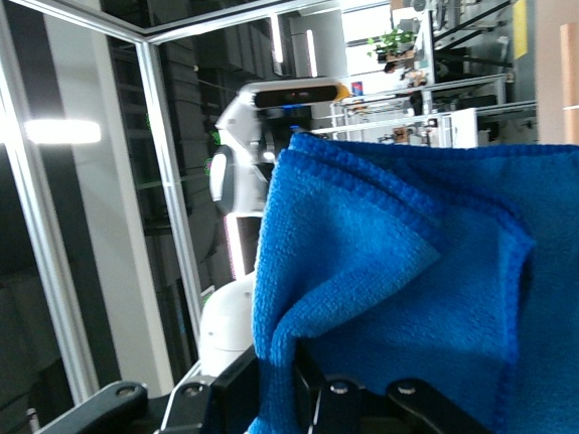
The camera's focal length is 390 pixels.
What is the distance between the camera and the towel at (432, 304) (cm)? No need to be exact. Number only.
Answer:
13
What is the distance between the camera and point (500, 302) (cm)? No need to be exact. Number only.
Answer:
13
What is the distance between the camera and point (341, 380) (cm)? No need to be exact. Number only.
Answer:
11
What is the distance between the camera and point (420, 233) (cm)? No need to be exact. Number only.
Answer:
12
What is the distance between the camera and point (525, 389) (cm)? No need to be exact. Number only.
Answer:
13
